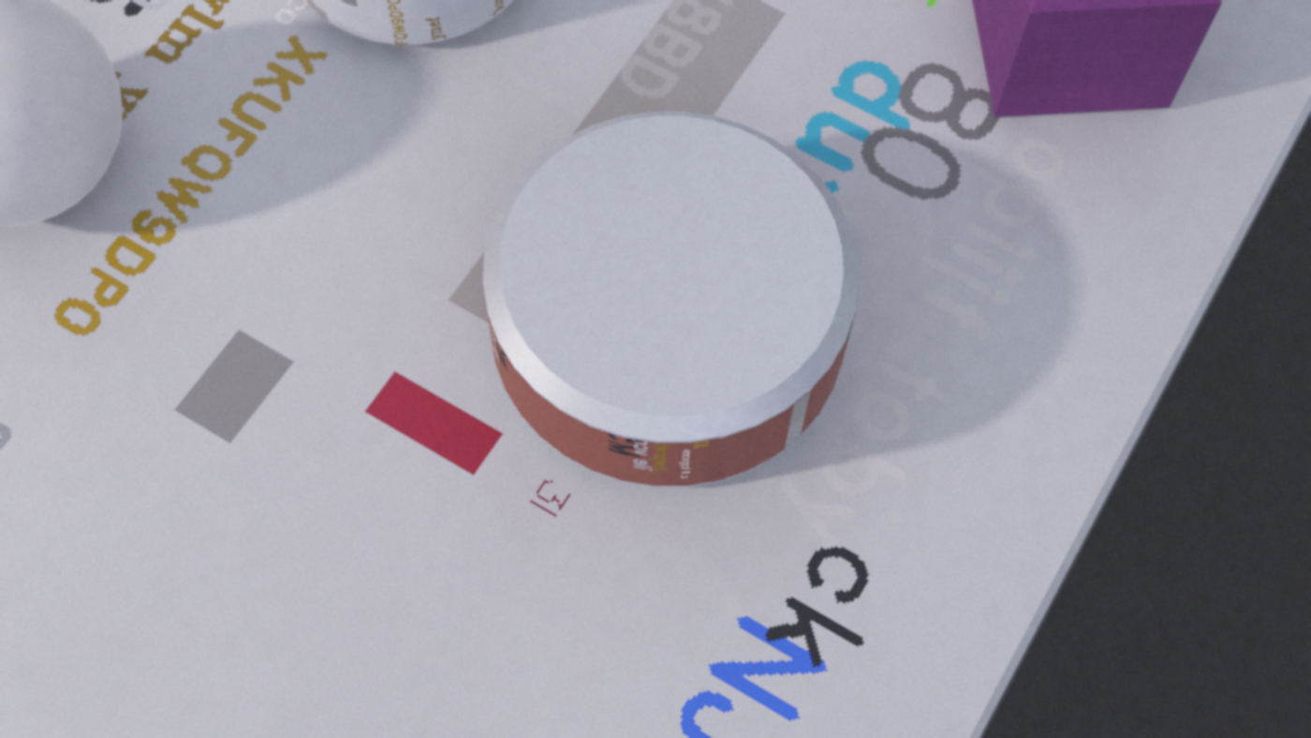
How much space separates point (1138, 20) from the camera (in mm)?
411

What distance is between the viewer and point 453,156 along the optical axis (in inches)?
17.26

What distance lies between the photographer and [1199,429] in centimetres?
117.2

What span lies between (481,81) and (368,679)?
0.160m

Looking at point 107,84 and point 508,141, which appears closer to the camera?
point 107,84

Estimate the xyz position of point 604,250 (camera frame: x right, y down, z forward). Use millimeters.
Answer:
(-11, -27, 387)

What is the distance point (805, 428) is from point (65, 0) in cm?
22.9

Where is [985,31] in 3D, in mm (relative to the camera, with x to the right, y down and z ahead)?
(86, -88, 448)

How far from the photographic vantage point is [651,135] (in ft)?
1.314

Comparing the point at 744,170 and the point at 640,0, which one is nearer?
the point at 744,170

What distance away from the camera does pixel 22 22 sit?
1.278 feet

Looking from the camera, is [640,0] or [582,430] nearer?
[582,430]

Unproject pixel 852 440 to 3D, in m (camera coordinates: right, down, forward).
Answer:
(0.046, 0.017, 0.406)

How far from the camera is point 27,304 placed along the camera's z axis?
0.418 m

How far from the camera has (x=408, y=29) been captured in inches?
17.33

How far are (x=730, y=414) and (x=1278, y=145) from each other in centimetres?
17.5

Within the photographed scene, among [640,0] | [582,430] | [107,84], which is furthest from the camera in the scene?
[640,0]

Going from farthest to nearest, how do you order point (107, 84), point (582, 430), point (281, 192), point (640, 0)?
point (640, 0) > point (281, 192) > point (107, 84) > point (582, 430)

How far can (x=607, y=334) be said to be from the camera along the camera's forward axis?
37.8 centimetres

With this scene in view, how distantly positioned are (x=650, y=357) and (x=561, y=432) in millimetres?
28

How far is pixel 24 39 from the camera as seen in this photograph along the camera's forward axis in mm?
387

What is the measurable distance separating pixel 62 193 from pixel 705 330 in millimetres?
154

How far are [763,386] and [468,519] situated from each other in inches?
3.01
